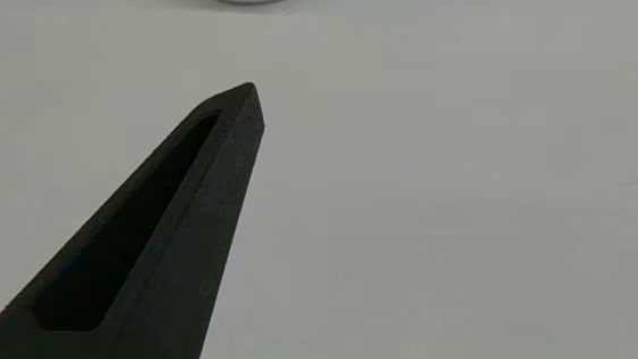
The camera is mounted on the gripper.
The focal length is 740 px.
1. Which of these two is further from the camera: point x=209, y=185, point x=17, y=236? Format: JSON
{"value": "point x=17, y=236"}
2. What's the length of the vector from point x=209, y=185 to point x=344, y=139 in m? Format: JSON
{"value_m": 0.226}
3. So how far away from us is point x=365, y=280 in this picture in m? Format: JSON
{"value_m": 0.277}
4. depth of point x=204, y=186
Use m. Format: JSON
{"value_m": 0.106}
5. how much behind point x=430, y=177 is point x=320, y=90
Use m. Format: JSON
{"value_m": 0.050}
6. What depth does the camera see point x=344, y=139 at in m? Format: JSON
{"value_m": 0.331}
